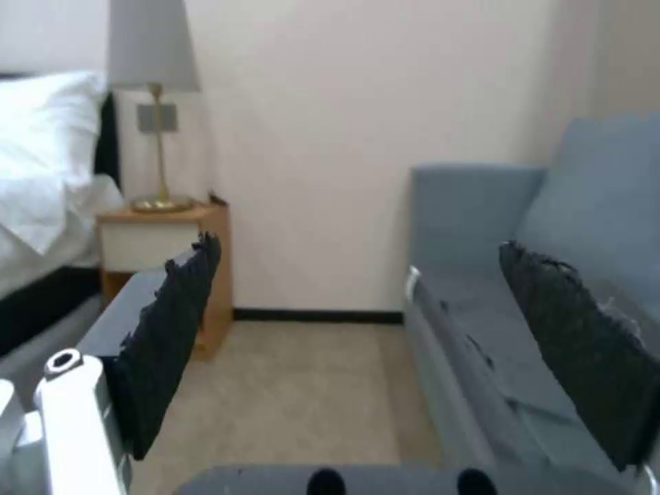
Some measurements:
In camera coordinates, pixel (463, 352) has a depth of 0.74m.
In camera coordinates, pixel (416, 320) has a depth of 1.13m.
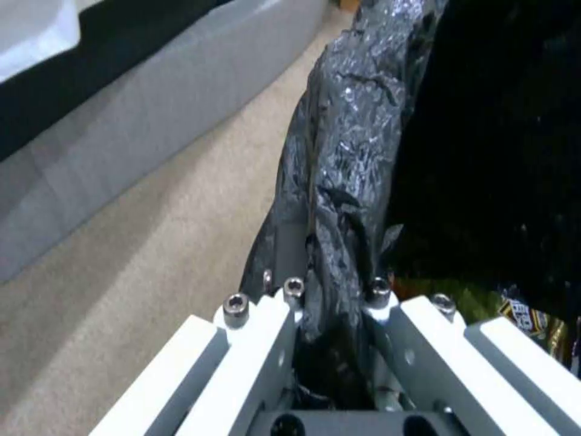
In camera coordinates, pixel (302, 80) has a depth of 0.84m.
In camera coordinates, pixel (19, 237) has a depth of 0.41m.
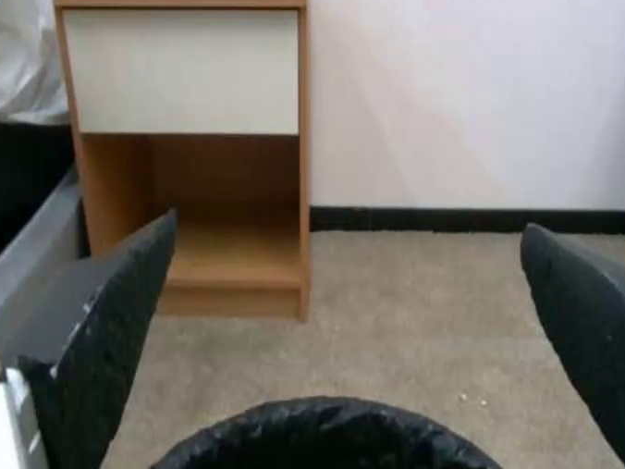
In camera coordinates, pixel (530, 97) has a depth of 1.04m.
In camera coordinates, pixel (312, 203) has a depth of 1.13m.
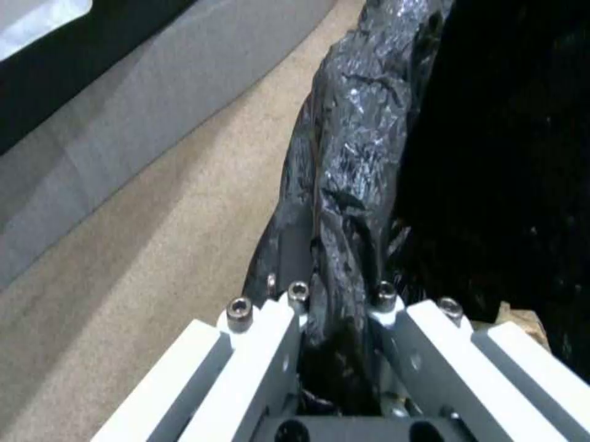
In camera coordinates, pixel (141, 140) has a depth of 0.51m.
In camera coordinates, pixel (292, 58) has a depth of 0.78m.
